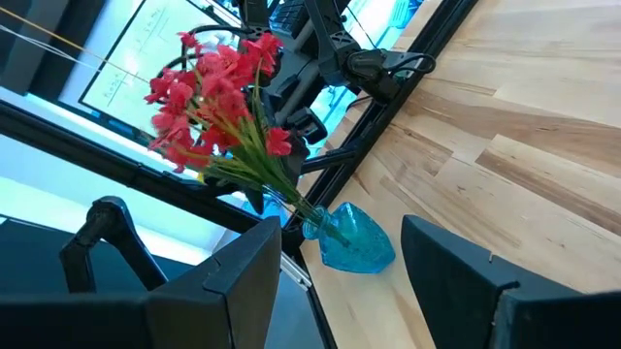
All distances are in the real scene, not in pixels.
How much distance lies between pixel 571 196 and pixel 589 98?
112 mm

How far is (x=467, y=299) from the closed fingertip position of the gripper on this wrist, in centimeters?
4.7

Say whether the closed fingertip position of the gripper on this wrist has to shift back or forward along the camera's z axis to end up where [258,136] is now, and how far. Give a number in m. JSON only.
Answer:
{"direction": "forward", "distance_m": 0.189}

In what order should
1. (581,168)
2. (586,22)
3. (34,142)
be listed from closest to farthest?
(581,168) → (586,22) → (34,142)

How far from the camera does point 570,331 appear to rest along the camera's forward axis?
0.044m

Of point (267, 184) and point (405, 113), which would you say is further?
point (405, 113)

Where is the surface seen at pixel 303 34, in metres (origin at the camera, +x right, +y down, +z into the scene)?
(-0.035, -0.387, 0.862)

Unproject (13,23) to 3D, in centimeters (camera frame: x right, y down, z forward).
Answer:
(-240.7, -120.2, 248.2)

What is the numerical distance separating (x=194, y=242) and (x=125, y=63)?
77.05 inches

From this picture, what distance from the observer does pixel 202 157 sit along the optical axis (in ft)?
0.926

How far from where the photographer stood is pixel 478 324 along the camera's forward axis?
0.212 ft

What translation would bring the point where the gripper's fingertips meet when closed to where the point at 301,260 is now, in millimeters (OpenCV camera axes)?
(-40, 150, 514)

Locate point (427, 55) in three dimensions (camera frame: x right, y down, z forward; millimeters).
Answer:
(196, -211, 553)

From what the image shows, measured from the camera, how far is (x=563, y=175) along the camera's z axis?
0.310 m

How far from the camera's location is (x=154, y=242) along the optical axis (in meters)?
3.271

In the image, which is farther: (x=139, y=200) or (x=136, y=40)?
(x=139, y=200)

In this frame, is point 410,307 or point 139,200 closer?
point 410,307

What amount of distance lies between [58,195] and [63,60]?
124.3 centimetres

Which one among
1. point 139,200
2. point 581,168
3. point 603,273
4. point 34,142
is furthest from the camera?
point 139,200

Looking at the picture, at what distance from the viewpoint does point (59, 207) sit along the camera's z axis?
2854mm

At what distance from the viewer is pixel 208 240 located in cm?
357.2

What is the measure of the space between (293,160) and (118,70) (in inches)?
106.33

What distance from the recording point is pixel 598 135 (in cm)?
30.1

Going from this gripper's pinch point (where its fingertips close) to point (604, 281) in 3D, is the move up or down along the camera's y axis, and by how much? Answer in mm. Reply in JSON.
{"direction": "down", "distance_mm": 67}

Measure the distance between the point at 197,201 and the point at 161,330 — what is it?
547 millimetres

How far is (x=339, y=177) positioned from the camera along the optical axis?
2.027 feet

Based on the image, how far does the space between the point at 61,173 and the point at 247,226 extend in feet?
10.560
